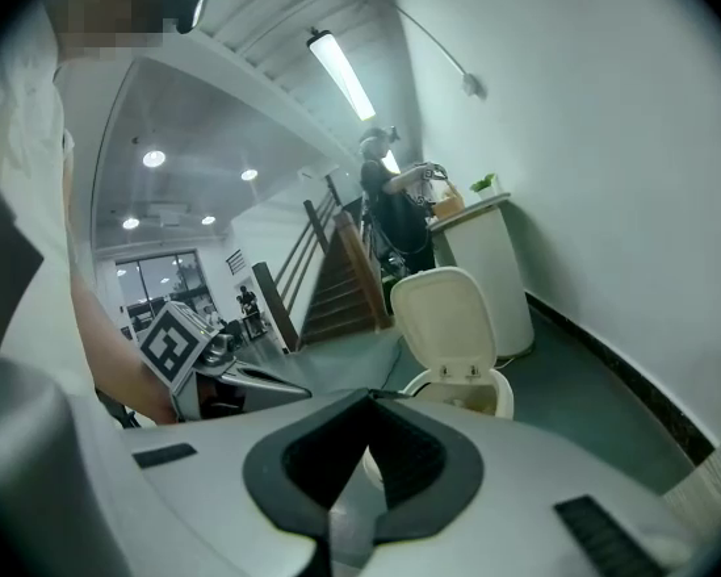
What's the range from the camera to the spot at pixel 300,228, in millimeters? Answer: 3929mm
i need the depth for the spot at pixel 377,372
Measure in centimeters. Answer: 133.7cm
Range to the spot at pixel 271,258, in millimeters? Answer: 2929mm
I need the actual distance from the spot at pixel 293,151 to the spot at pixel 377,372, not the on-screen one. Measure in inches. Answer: 158.2in
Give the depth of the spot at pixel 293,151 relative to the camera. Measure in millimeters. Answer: 3285mm
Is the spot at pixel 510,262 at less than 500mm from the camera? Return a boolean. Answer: false
